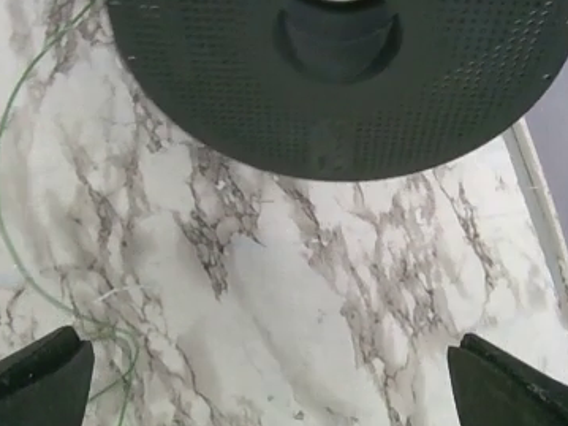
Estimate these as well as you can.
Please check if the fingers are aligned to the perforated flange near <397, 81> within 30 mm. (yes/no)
No
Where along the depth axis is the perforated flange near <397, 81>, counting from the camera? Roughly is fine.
276 mm
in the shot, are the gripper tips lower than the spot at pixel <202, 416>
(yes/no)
No
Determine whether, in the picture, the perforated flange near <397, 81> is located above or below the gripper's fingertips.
Above
